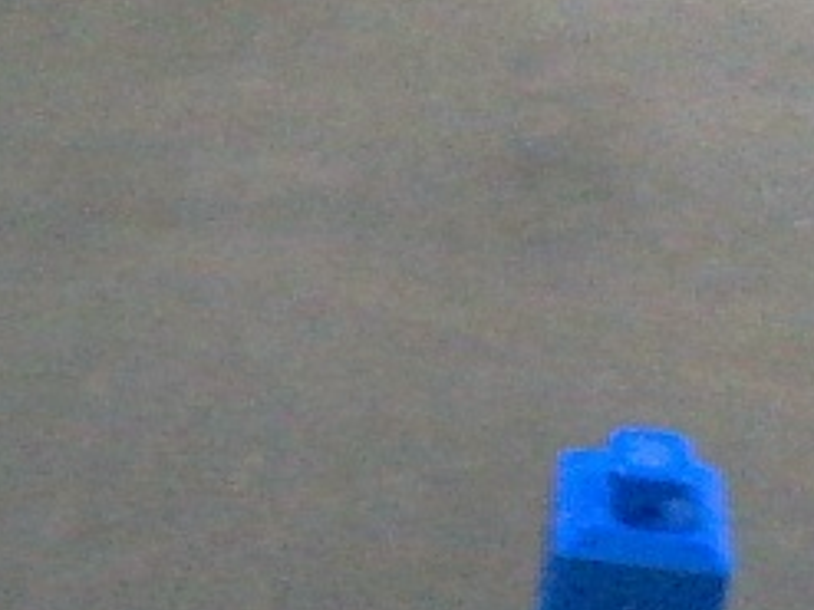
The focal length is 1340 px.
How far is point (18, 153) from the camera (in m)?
0.756
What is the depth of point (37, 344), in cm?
57.4
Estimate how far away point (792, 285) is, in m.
0.619
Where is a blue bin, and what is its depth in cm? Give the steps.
Pixel: (640, 525)
Opposite edges: (545, 574), (724, 600)
Apparent size = sqrt((724 - 545)**2 + (600 - 574)**2) = 181 px
True size ~ 4.6 cm
Distance = focal length * true size / apparent size = 1340 * 4.6 / 181 = 34.1 cm
